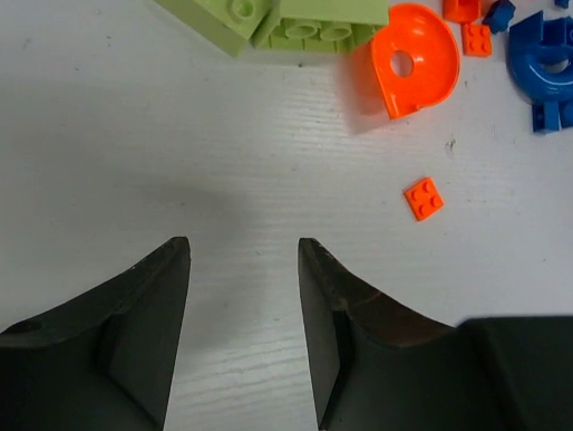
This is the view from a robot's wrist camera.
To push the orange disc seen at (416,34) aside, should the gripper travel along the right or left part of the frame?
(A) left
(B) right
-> B
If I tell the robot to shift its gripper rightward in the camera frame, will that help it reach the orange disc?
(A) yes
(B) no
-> A
